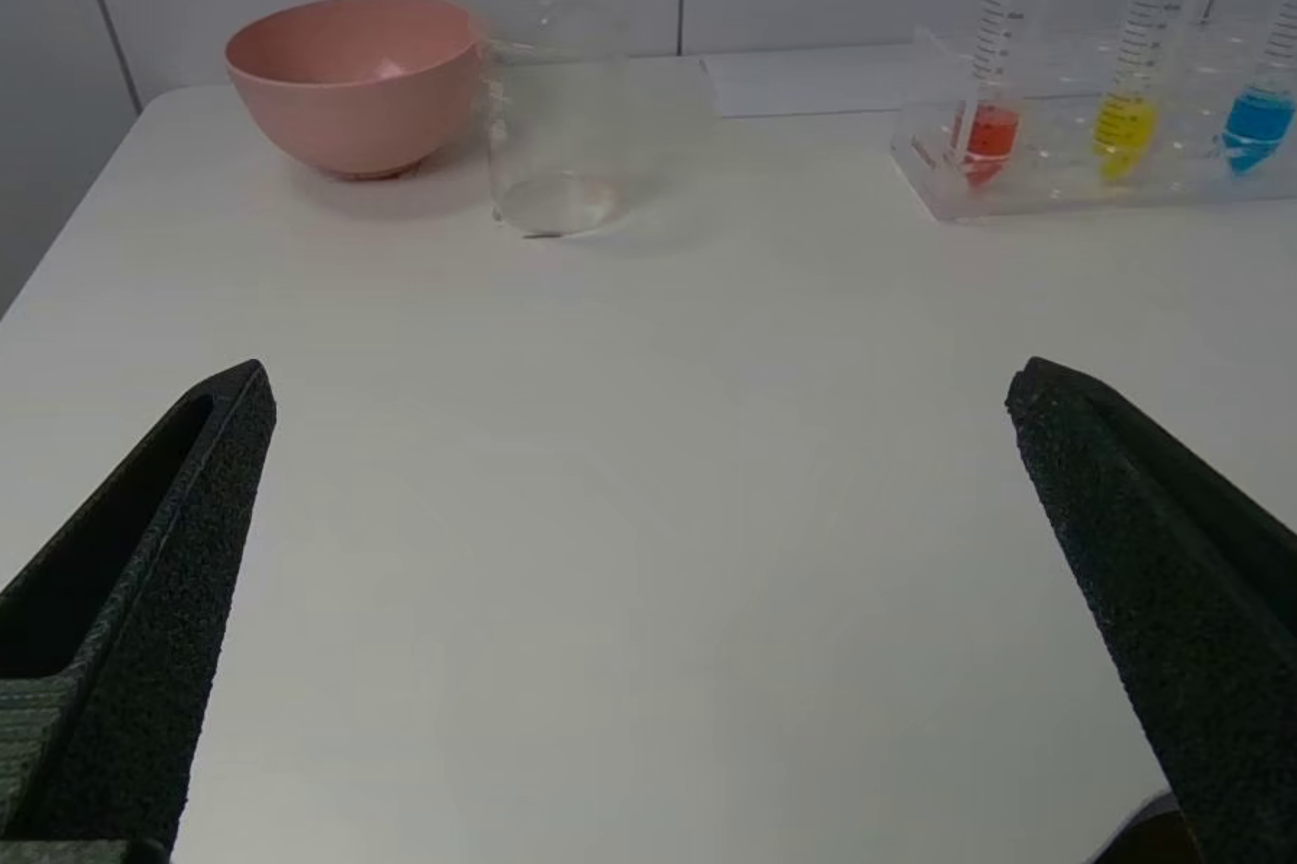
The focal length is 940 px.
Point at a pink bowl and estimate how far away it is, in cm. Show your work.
Pixel: (381, 107)
Edge pixels: (235, 86), (476, 86)
Size in the image = 476 − 235 = 241 px
Physical size ≈ 12.9 cm
Distance = focal length × physical size / size in the image = 940 × 12.9 / 241 = 50.3 cm
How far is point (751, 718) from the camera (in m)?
0.291
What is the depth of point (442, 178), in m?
0.545
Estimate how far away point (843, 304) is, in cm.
44.1
